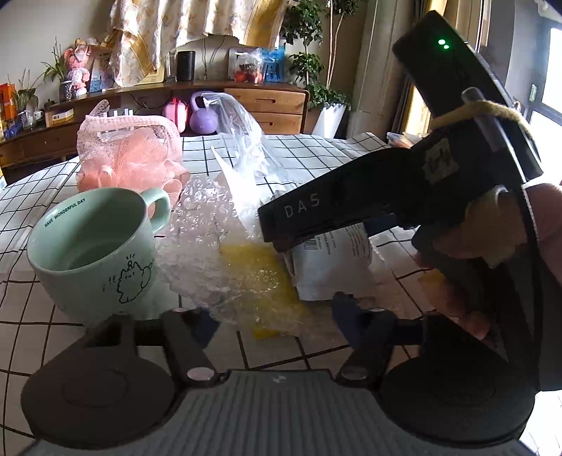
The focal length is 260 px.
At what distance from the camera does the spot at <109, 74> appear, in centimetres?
Approximately 118.1 cm
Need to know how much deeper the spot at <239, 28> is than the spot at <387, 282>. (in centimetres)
Approximately 99.0 cm
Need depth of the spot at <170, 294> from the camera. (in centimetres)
Approximately 17.8 cm
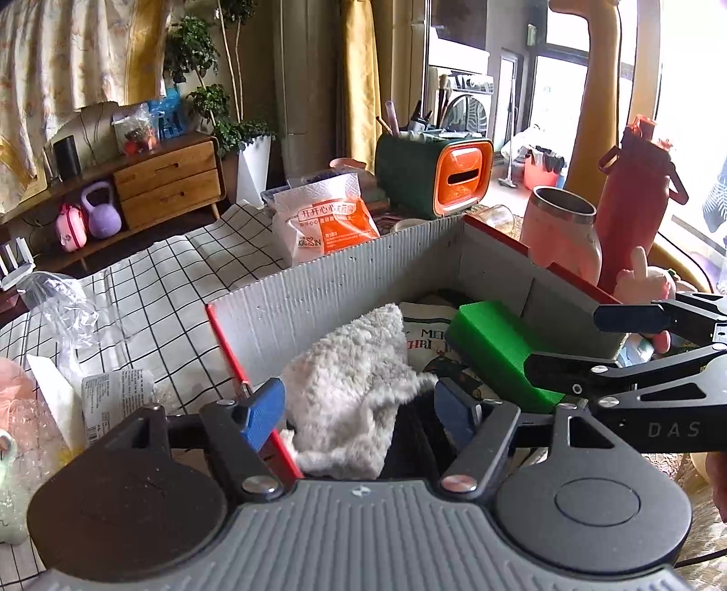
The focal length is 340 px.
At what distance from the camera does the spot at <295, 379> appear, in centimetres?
Approximately 20.4 cm
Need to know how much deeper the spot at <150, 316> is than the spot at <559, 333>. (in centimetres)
Approximately 8.3 cm
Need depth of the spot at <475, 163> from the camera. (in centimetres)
Approximately 53.1 cm
